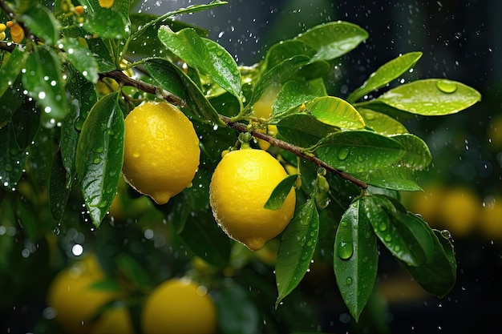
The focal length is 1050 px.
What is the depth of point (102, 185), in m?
0.76
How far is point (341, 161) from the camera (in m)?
0.79
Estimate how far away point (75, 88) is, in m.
0.80
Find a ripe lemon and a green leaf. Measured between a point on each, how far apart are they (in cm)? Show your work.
Ripe lemon: at (159, 150), depth ≈ 78.6 cm
Green leaf: at (100, 156), depth ≈ 77.1 cm
Gap in the image plane ≈ 4.2 cm
Depth gap = 78.6 - 77.1 = 1.5 cm
Straight-line distance = sqrt(gap in the image plane^2 + depth gap^2) = sqrt(4.2^2 + 1.5^2) = 4.5 cm
